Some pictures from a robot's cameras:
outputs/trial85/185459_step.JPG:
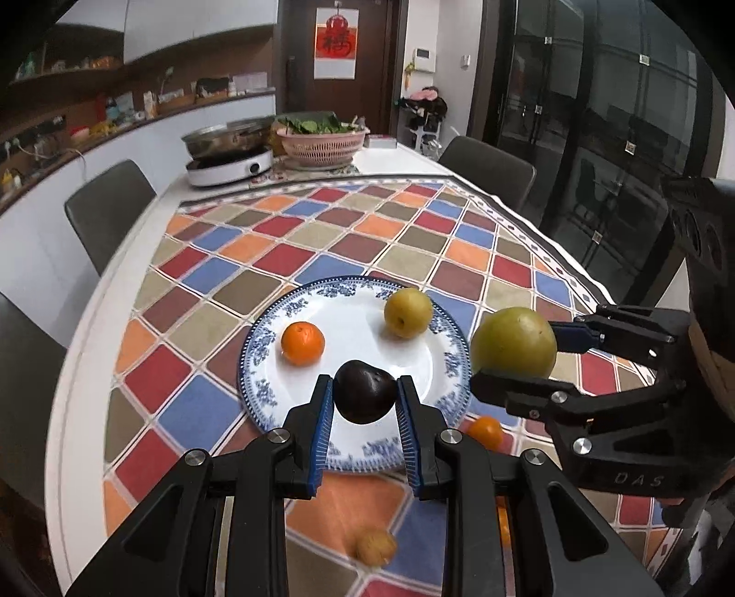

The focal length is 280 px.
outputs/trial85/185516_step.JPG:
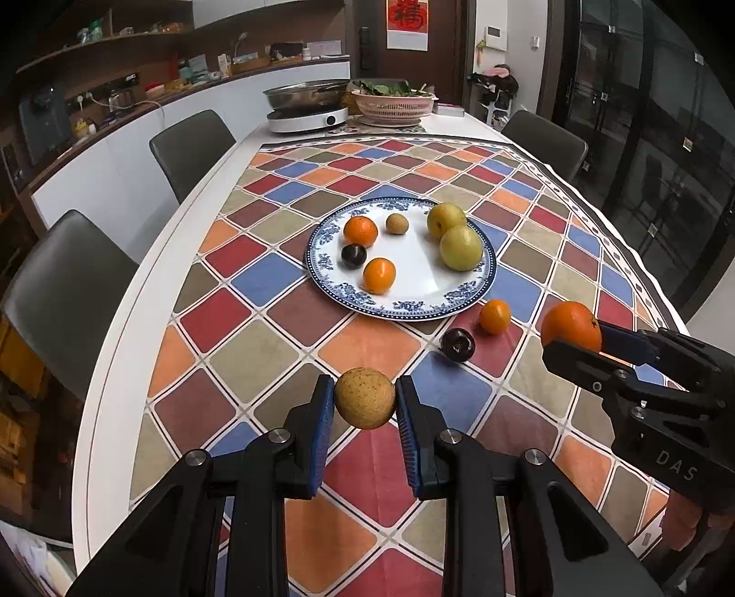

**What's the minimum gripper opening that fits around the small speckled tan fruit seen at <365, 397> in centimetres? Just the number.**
2.4

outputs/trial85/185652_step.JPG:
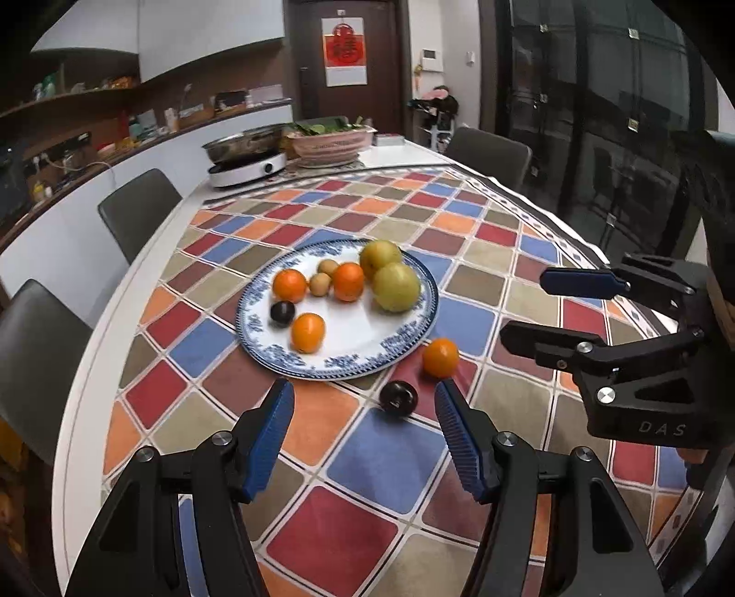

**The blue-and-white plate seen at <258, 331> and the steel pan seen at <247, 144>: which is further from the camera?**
steel pan

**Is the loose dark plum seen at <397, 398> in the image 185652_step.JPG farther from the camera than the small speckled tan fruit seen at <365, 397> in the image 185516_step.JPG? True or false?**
True

